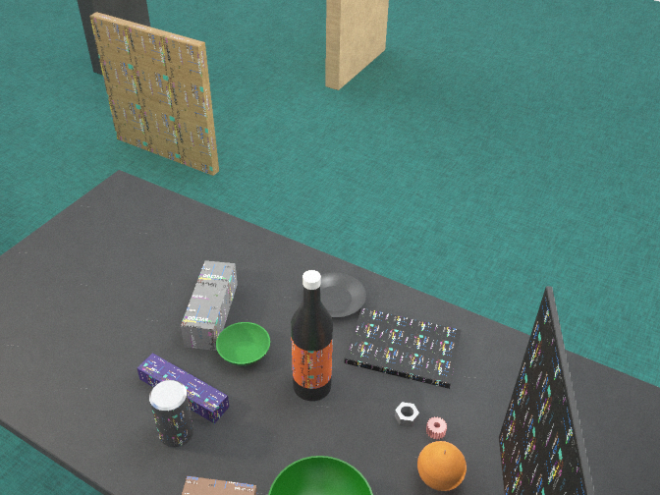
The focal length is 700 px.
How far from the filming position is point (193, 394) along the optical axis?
131.4 cm

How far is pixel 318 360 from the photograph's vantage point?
4.187 ft

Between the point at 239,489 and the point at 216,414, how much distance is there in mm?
199

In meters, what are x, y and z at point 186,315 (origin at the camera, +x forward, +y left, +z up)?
(1.424, 0.297, -0.141)

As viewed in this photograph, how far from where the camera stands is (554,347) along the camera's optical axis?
34.75 inches

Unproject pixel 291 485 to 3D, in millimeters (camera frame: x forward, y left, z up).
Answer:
(1196, 67, -410)

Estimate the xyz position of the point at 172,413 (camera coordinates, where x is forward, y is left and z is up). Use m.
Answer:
(1.200, 0.275, -0.290)

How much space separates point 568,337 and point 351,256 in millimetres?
888

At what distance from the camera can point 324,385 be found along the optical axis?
133.6 cm

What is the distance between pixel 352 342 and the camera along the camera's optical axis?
1.448 metres

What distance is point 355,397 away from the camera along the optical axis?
4.475 feet

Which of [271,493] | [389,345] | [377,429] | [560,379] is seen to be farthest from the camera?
[389,345]

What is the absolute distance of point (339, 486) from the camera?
1206 millimetres

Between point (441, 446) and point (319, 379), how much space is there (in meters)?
0.254

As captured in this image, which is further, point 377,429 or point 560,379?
point 377,429

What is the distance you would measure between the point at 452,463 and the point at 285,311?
511mm

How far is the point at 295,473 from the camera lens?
120.1 cm

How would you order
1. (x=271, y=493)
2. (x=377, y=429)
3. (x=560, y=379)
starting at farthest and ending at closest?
(x=377, y=429)
(x=271, y=493)
(x=560, y=379)

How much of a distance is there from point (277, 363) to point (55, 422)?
44.4 centimetres

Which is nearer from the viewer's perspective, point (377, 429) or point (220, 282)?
point (377, 429)

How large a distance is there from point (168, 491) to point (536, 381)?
66.1 centimetres

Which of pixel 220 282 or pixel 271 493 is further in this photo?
pixel 220 282

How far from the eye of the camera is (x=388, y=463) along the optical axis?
1.259 metres
